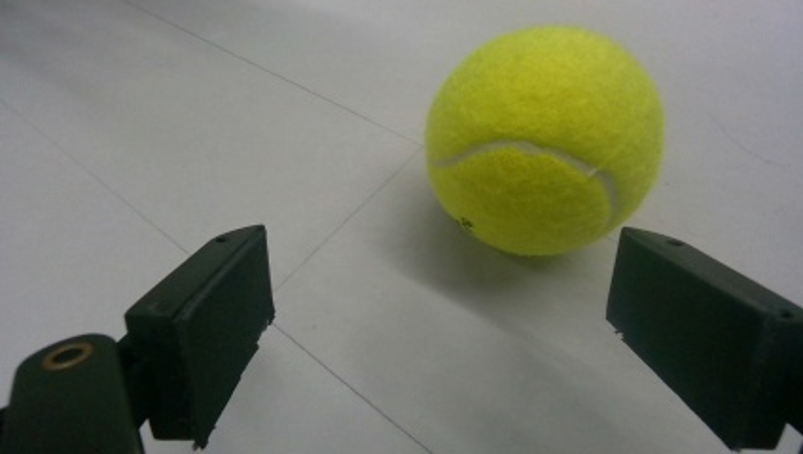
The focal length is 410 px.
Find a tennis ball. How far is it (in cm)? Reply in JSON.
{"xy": [544, 122], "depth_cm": 9.6}
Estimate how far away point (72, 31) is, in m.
0.23
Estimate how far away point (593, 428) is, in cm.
11.0
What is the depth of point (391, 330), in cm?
12.8
